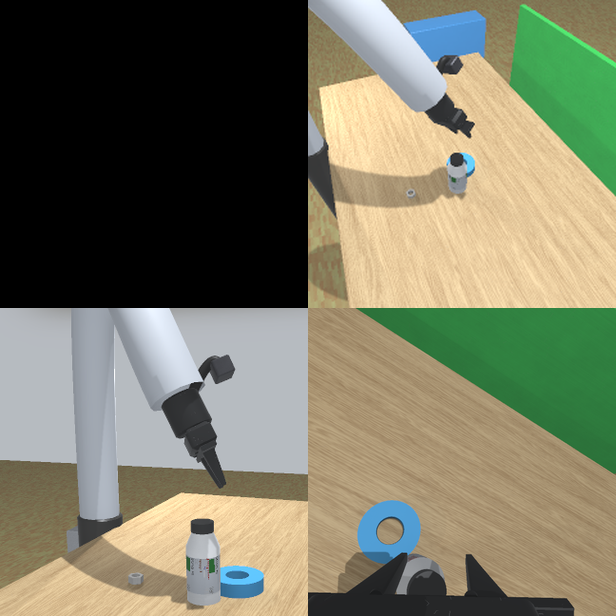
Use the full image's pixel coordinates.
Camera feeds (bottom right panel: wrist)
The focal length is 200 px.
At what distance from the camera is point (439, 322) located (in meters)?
0.508

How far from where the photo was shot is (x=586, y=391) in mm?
501

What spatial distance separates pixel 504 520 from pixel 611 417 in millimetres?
439

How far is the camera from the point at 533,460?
0.374m

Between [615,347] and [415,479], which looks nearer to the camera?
[415,479]

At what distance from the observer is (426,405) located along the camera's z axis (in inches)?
13.31

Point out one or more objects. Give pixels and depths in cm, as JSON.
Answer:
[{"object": "bottle", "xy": [421, 577], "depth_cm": 15.6}]

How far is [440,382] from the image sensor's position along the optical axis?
365mm

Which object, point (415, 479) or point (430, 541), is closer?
point (430, 541)

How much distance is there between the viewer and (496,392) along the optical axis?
0.613 m

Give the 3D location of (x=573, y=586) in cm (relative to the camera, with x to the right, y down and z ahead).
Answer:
(17.0, 19.1, 31.3)

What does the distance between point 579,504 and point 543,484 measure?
8.0 cm

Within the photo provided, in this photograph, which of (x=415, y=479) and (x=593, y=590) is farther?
(x=593, y=590)

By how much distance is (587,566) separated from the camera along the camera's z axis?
33.3 cm

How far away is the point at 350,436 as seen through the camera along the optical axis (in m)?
0.278

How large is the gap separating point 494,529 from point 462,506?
60mm

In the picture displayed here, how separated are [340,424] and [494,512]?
0.260 metres

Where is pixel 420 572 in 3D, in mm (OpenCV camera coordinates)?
(-33, 88, 159)
